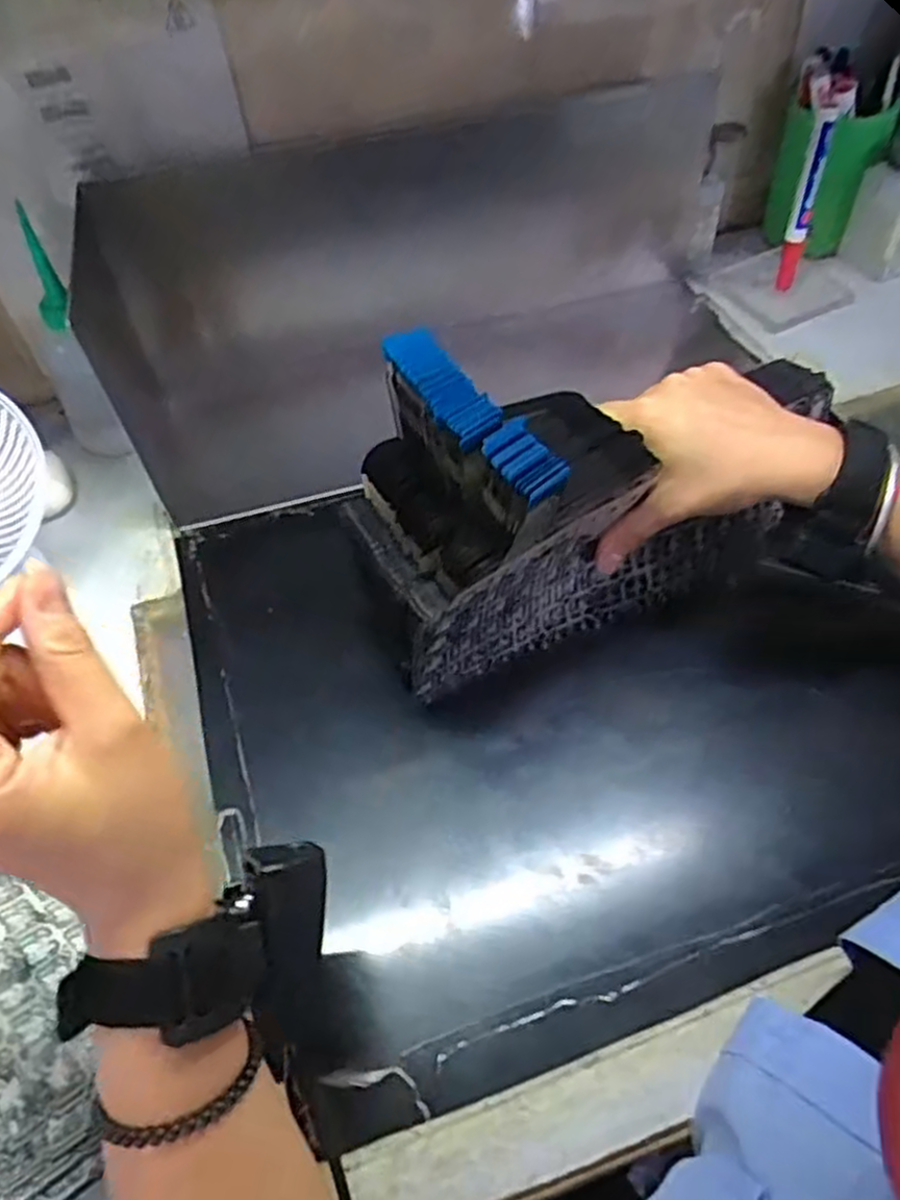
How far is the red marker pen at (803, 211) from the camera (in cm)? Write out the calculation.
Opposite edges: (830, 109), (780, 292)
True size across the line of sight ≈ 14.9 cm
Size in the image = √((830 − 780)² + (292 − 109)²) = 190 px
Focal length ≈ 800 px
Depth = focal length × true size / size in the image = 800 × 14.9 / 190 = 62.7 cm
